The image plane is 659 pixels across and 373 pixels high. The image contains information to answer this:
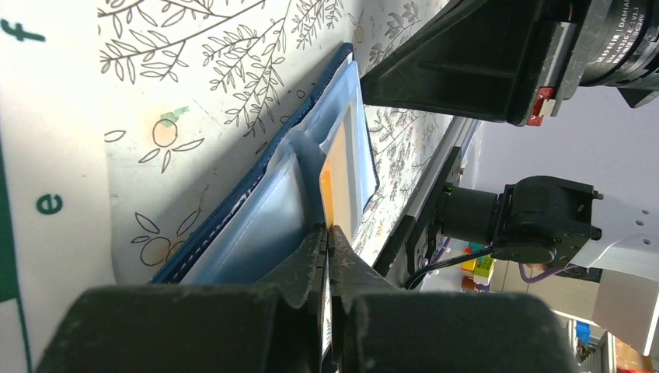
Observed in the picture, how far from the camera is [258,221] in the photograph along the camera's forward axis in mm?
116

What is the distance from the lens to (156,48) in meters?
0.09

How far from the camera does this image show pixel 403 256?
334mm

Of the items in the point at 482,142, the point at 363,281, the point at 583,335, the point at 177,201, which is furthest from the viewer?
the point at 583,335

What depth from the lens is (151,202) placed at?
0.325 ft

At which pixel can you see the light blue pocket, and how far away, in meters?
[264, 217], 0.118 meters

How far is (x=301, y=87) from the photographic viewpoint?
0.497 ft

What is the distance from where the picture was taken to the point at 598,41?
16.5 cm

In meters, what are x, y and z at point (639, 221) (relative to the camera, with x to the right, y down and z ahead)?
(0.287, 0.029, 0.307)

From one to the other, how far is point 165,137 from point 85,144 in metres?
0.02

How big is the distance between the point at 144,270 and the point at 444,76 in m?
0.16

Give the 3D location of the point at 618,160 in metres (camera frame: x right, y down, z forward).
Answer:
(0.493, -0.051, 0.567)

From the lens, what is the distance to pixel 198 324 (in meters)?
0.03

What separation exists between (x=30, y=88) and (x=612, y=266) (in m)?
0.42

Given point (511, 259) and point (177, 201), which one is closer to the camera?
point (177, 201)

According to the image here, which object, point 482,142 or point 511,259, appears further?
point 482,142

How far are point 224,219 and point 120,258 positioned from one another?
0.03 m

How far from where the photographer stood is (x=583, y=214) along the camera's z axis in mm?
318
